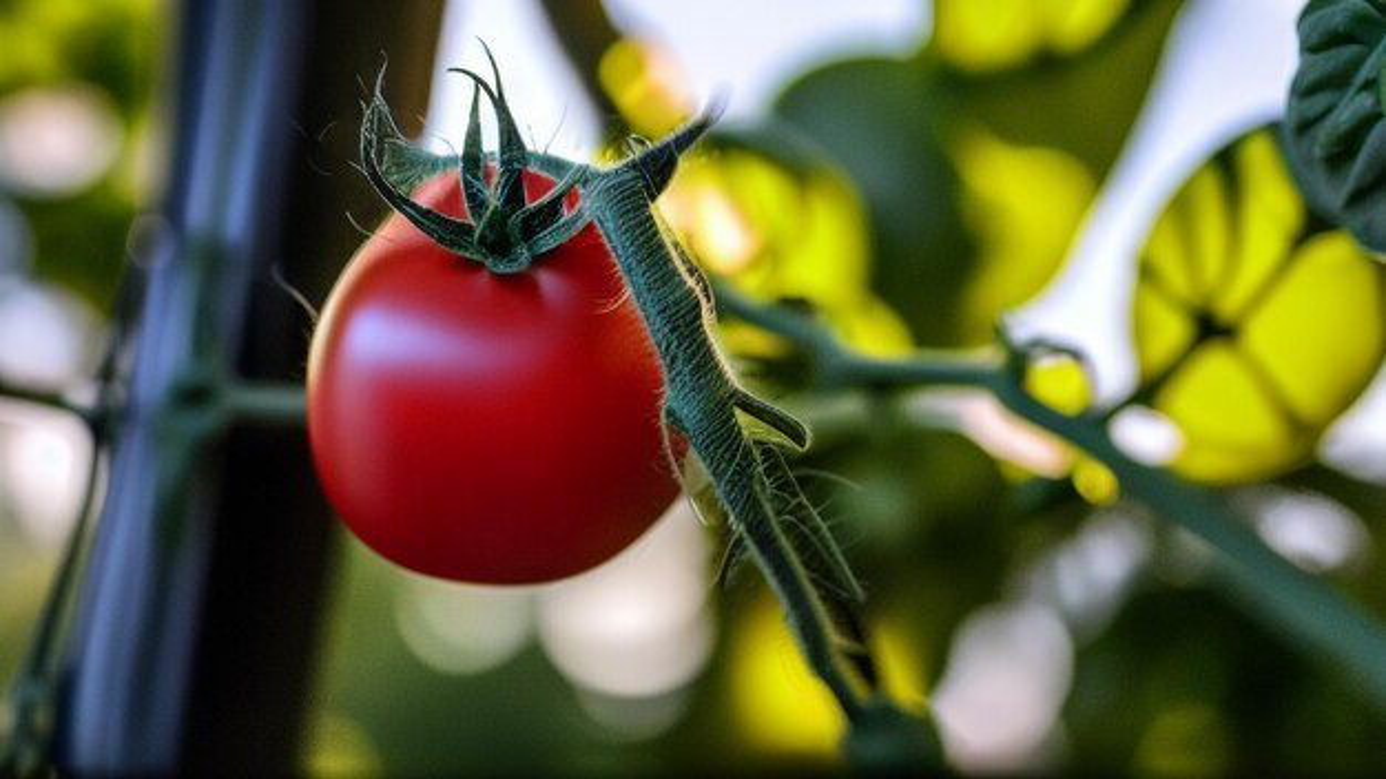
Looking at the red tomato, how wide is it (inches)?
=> Around 1.7 inches
